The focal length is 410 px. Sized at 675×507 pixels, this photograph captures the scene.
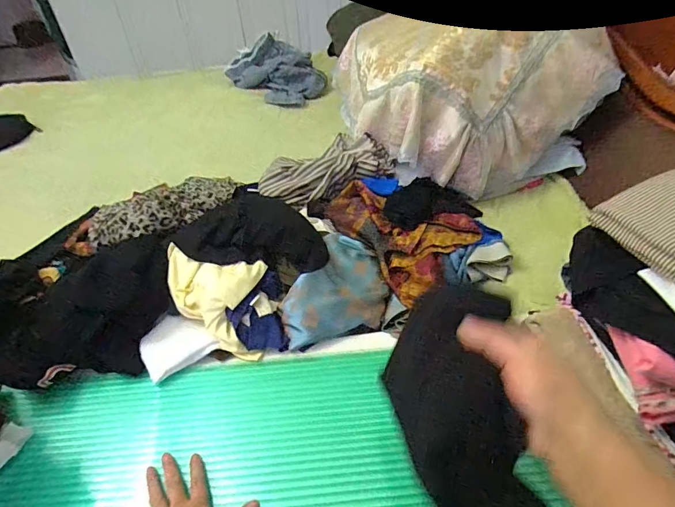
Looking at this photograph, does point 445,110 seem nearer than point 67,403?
No

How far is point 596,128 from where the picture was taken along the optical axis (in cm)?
91.6

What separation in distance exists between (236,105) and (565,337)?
140.4 cm

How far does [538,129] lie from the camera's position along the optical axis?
0.878 m

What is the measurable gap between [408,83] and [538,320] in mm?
518

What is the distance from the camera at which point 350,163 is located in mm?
928

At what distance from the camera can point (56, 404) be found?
2.040 feet

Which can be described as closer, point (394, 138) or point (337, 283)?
point (337, 283)

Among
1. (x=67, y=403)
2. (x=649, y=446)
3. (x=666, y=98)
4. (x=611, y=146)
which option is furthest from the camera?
(x=611, y=146)

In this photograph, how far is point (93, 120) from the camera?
141.3cm

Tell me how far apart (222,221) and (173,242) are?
9.4 centimetres

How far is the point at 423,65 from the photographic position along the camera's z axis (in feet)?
2.660

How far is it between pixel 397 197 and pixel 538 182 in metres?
0.364

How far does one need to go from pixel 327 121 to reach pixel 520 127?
71.5 centimetres

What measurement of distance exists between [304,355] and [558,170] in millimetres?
725

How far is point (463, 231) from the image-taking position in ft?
2.741

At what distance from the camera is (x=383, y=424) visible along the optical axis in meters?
0.572

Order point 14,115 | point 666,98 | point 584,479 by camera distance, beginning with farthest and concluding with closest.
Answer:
point 14,115 → point 666,98 → point 584,479

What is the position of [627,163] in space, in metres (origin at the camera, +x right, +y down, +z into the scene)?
(0.629, -0.196, 0.881)

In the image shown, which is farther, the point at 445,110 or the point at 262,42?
the point at 262,42

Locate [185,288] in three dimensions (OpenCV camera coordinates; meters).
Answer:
(-0.261, 0.060, 0.695)

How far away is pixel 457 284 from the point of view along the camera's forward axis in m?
0.761

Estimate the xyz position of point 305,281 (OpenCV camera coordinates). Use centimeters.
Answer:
(-5.5, 4.8, 69.2)
